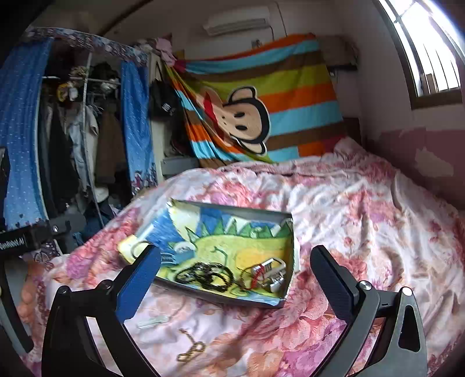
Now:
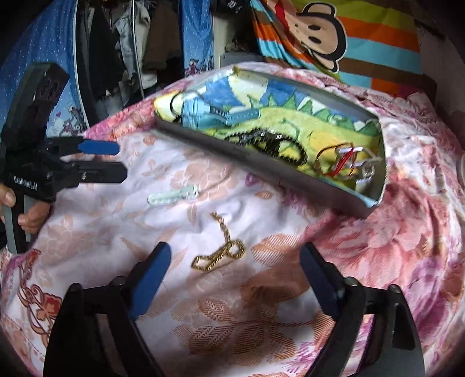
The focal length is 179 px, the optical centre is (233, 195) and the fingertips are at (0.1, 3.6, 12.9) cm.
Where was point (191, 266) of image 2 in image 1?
[177, 360]
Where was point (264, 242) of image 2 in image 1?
[216, 339]
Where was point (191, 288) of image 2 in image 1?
[180, 370]
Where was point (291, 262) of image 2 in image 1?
[234, 347]
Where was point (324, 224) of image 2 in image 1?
[254, 319]
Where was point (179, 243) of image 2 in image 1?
[166, 350]
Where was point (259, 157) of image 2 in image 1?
[199, 291]
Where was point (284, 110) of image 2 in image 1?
[214, 237]
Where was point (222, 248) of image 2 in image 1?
[192, 347]
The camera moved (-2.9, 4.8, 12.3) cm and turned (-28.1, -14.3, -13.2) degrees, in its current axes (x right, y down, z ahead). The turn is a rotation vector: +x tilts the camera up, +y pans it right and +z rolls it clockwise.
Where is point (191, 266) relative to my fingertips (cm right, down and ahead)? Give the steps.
Same point in image 1: (177, 360)
Lens distortion: too large to triangulate
Estimated depth ≈ 13.9 cm
Right of the camera ≈ -3.5 cm
Down from the camera ≈ 6.0 cm
From the fingertips = (right, down, depth) - fingertips = (-3.5, 6.0, 13.9) - (0.1, 3.6, 12.9) = (-3.6, 2.4, 1.0) cm
Is that point where the fingertips would close? no
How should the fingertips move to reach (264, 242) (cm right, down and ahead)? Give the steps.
Same point in image 1: (216, 339)
Lens distortion: too large to triangulate
Estimated depth ≈ 16.4 cm
Right of the camera = (x - centre x) · depth / focal length = (264 - 233) · 16.4 / 179 = 2.8 cm
Down from the camera = (y - centre y) · depth / focal length = (242 - 195) · 16.4 / 179 = 4.3 cm
From the fingertips = (right, down, depth) - fingertips = (2.8, 4.3, 16.4) - (0.1, 3.6, 12.9) = (2.7, 0.7, 3.5) cm
Is that point where the fingertips would close? no
